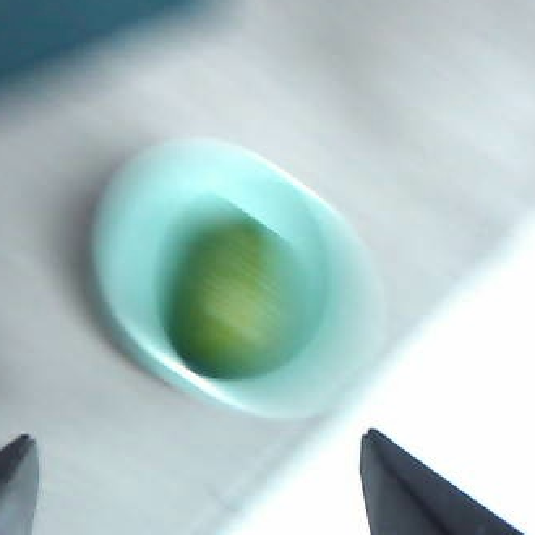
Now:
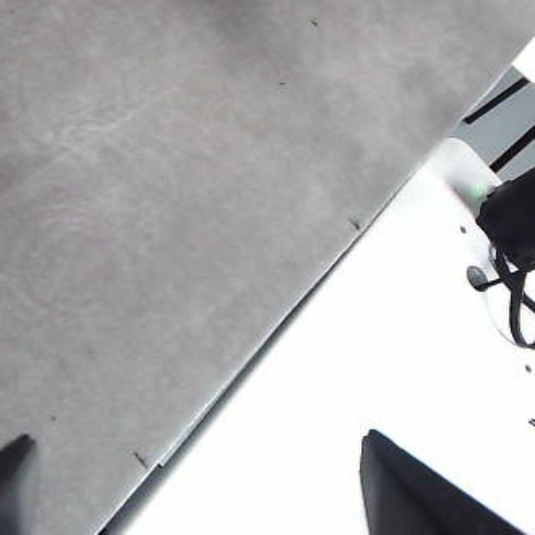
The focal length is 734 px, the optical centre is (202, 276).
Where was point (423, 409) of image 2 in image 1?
out of view
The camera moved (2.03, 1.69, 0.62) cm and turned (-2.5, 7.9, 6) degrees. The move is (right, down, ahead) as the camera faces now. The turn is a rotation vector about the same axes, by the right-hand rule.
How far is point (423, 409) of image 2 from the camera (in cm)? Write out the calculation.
Match in image 1: out of view, so can't triangulate
Estimated depth ≈ 44.4 cm
